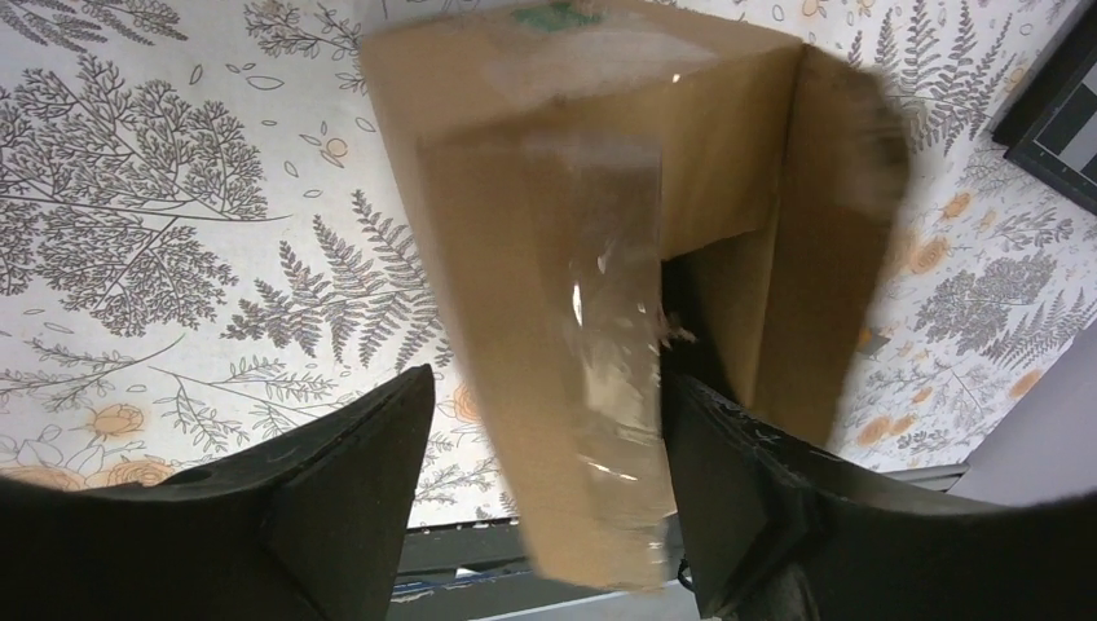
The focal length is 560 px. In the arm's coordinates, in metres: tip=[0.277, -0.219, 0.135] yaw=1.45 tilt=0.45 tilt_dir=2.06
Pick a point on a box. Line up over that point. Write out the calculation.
Box: at (581, 123)
Going straight down, the gripper lands at: (543, 386)
Error right in the image ≈ 0.011 m
Error up in the image ≈ 0.068 m
Image right, in the arm's axes = (cos(yaw), sin(yaw)) = (cos(1.45), sin(1.45)) = (0.121, 0.993)
Image up, in the arm's axes = (-sin(yaw), cos(yaw)) = (-0.993, 0.121)
Move = error right · image right + error up · image up = 0.011 · (0.121, 0.993) + 0.068 · (-0.993, 0.121) = (-0.066, 0.019) m
New position = tip + move = (0.277, -0.219) + (-0.066, 0.019) = (0.211, -0.200) m
Length of the move = √((-0.066)² + 0.019²) = 0.069 m
Lined up already (within 0.02 m)? 0.069 ≥ 0.02, so no
